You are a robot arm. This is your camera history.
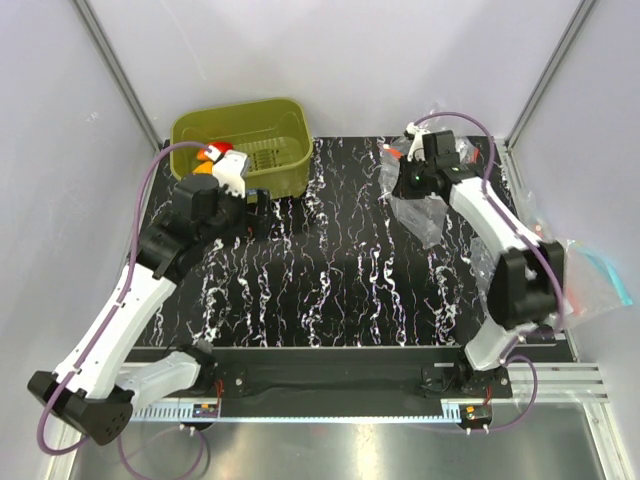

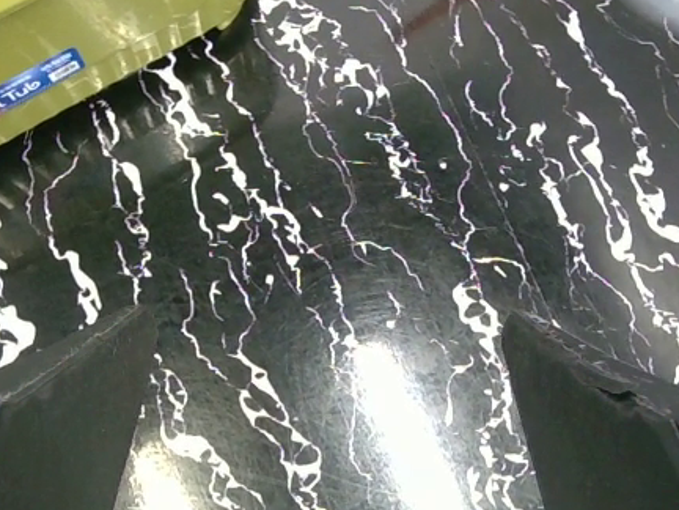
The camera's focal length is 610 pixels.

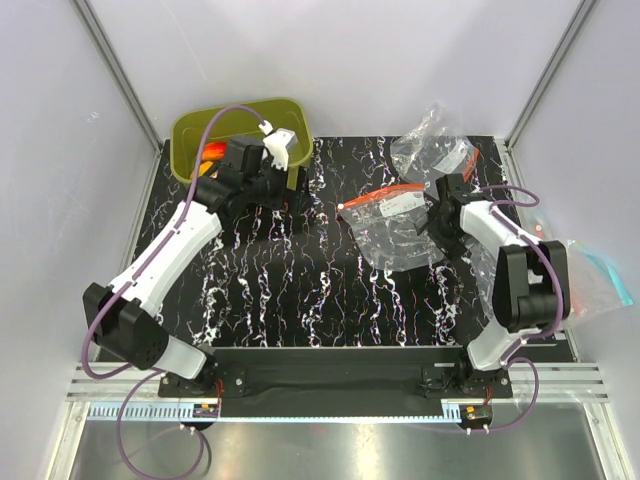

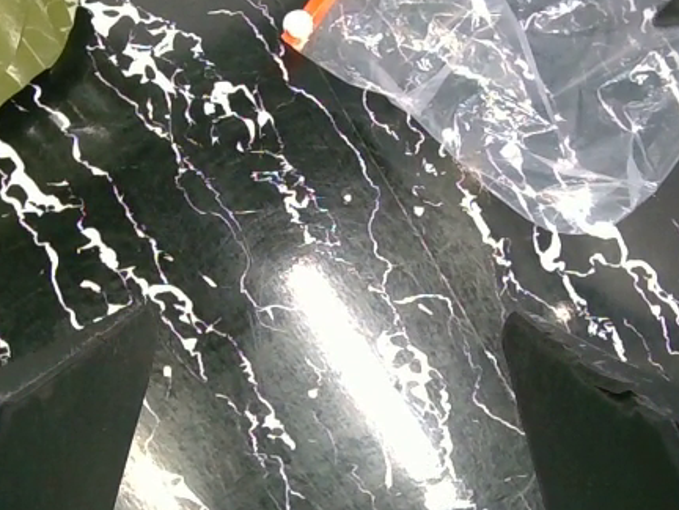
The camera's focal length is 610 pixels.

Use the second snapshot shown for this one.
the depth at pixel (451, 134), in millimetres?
466 millimeters.
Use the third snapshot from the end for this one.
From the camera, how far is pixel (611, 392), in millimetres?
95 millimeters.
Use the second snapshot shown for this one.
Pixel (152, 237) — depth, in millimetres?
426 millimeters.
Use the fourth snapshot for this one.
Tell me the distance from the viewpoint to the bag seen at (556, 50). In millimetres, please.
434 millimeters.
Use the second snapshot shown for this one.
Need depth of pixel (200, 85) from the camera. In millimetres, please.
451 millimeters.
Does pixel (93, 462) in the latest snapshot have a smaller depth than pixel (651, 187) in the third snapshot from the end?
Yes.
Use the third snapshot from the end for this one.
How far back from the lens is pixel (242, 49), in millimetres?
461 millimeters.
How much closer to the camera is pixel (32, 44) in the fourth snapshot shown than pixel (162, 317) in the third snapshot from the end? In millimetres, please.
116 millimeters.
